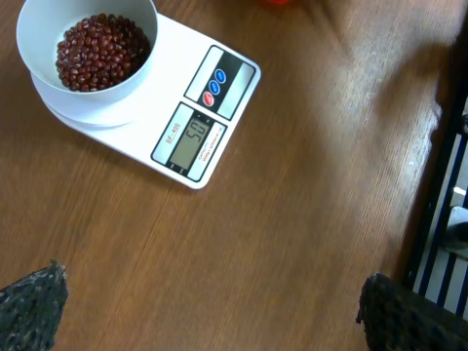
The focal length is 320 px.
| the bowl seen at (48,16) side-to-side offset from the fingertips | left 15.7 cm |
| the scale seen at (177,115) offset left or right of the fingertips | left 4.2 cm |
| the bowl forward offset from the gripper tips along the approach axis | 25.3 cm |
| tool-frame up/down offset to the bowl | up 7.8 cm |
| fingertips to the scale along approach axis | 24.8 cm |
